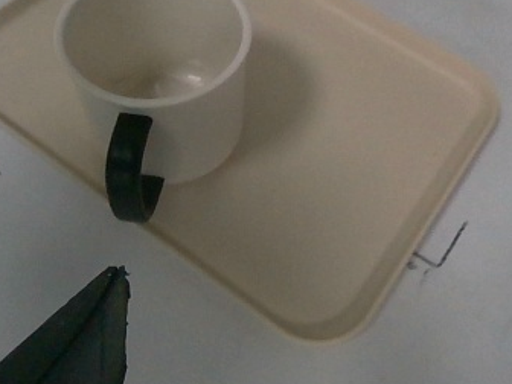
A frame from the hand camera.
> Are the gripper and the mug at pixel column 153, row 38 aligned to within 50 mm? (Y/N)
N
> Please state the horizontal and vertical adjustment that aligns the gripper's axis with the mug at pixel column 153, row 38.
It's 9.7 cm left and 6.3 cm down.
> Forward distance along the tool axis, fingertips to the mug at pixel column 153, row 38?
26.7 cm ahead.
